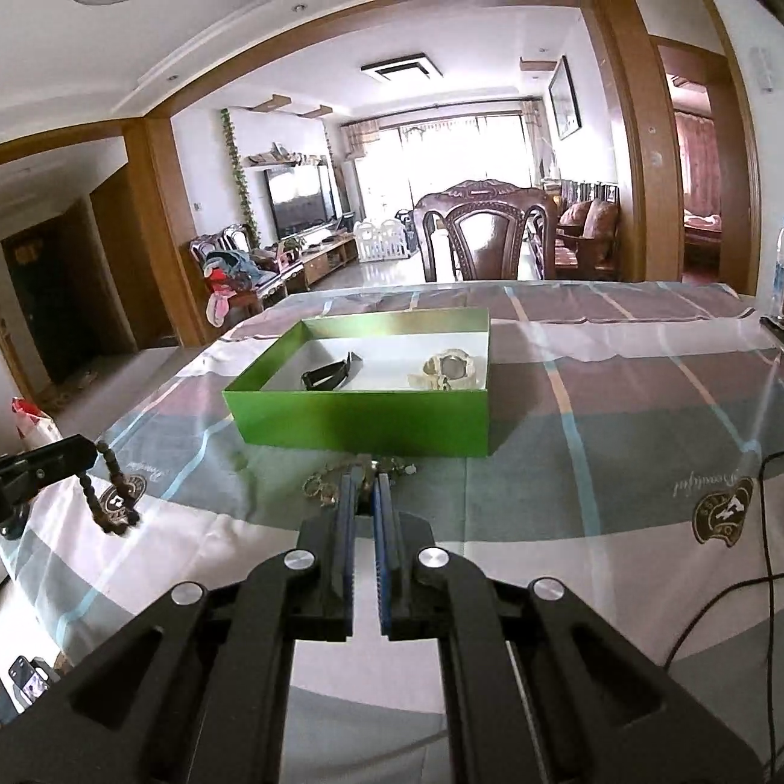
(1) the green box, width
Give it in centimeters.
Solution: Roughly 29.5 cm.
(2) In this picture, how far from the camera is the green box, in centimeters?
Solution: Roughly 33.3 cm.
